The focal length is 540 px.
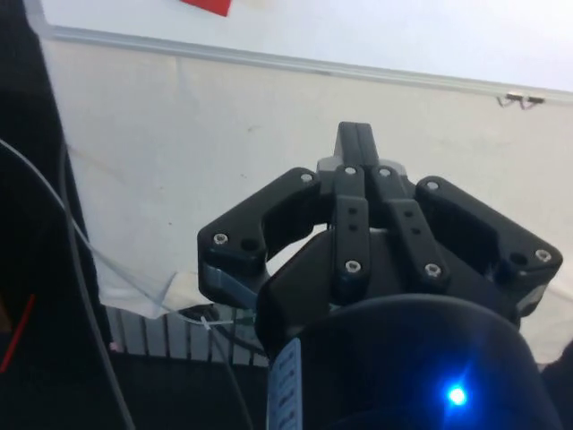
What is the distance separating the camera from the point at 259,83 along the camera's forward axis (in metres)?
0.60

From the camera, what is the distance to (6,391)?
1.00 meters

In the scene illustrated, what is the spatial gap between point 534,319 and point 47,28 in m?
0.81

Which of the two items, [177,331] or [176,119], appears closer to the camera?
[176,119]

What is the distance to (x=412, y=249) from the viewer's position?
146 millimetres

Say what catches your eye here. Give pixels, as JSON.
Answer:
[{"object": "cube", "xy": [207, 4]}]

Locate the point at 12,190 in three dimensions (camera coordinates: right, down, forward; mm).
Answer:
(-656, -82, 1305)

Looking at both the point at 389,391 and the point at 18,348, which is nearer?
the point at 389,391

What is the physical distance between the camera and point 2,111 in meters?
1.58

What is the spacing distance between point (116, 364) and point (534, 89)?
0.85m

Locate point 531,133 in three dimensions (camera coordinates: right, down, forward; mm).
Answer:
(278, -104, 628)

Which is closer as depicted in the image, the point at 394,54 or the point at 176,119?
the point at 394,54

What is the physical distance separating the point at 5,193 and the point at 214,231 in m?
1.31

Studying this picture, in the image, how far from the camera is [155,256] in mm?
835

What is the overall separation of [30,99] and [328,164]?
64.67 inches

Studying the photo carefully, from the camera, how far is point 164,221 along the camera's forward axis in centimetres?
77.5

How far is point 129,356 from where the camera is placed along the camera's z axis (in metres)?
1.05

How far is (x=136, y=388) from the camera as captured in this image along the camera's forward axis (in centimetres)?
101.8
